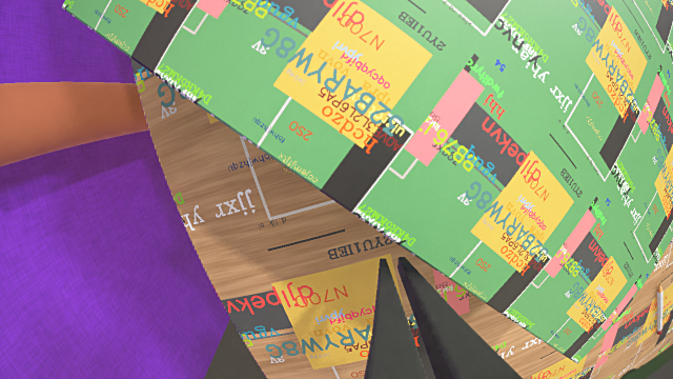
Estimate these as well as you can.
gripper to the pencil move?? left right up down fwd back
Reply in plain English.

Should be 14.2 in to the right, 5.3 in down and 2.1 in forward.

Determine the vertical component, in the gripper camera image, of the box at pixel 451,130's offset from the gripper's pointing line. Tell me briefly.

Just 1.9 in up.

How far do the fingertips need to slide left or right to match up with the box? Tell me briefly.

About 0.4 in to the right, I think.

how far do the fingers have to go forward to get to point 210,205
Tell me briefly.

2.5 in or so.

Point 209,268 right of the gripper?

No

